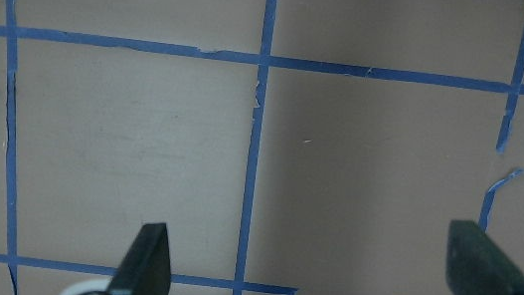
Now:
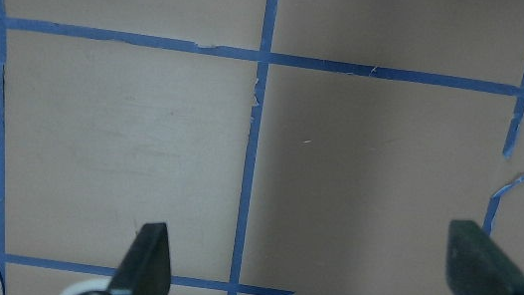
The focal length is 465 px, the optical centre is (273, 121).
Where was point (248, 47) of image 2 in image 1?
[248, 51]
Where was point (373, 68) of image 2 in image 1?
[369, 69]
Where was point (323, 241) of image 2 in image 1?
[325, 238]
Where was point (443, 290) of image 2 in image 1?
[443, 287]
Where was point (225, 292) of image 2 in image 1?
[230, 290]
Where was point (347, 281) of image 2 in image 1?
[349, 277]
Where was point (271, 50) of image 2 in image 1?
[271, 53]
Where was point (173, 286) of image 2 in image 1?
[179, 285]
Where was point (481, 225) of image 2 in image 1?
[478, 220]
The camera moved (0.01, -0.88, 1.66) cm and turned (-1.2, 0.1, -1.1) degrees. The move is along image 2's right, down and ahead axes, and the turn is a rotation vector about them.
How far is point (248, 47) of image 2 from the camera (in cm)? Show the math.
In image 1: (248, 51)
Lens distortion: small
Without the rotation = (248, 51) rotated by (1.2, -0.1, 1.1) degrees = (249, 41)
Shift in y = 41 - 47 = -6 px, too small to triangulate
Depth by eye ≈ 41.9 cm
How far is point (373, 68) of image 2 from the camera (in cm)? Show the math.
In image 1: (369, 69)
Lens distortion: small
Without the rotation = (369, 69) rotated by (1.2, -0.1, 1.1) degrees = (369, 61)
Shift in y = 61 - 68 = -7 px, too small to triangulate
Depth by eye ≈ 42.1 cm
